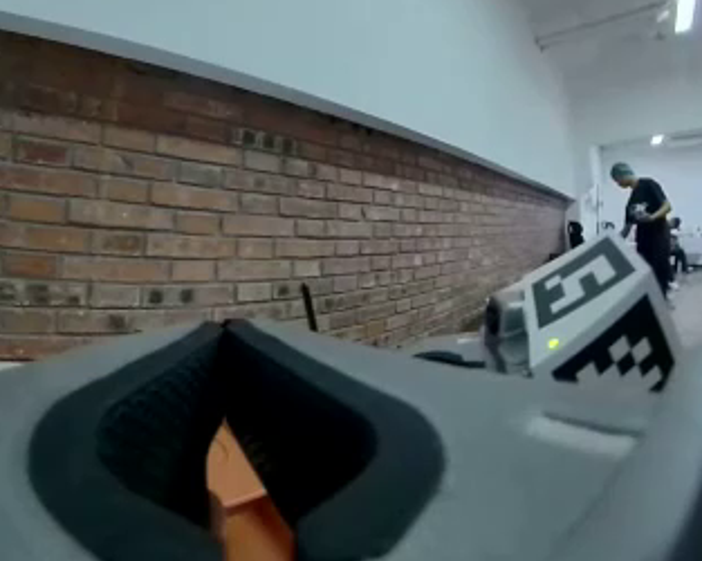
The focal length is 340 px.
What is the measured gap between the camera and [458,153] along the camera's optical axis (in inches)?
59.56

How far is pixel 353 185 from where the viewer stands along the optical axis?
3.718 feet

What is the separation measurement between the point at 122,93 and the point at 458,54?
148.3 centimetres

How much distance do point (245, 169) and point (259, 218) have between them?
0.14 metres

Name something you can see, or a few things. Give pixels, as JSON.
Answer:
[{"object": "orange container", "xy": [247, 537]}]

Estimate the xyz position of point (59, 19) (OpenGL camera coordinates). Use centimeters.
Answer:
(-45.5, 40.7, -29.3)

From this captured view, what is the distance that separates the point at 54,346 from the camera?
55.3cm

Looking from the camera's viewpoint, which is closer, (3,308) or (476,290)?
(3,308)

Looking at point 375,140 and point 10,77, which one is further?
point 375,140

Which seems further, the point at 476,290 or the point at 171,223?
the point at 476,290

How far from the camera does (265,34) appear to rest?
2.017 feet

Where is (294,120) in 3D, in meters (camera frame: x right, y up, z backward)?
(-0.142, 0.454, -0.896)

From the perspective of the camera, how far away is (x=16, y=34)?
1.027 feet

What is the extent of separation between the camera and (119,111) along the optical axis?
53.0cm

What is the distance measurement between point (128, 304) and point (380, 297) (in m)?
0.90

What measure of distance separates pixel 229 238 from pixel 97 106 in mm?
455

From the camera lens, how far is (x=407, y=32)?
3.447 ft

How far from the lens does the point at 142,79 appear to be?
1.789ft
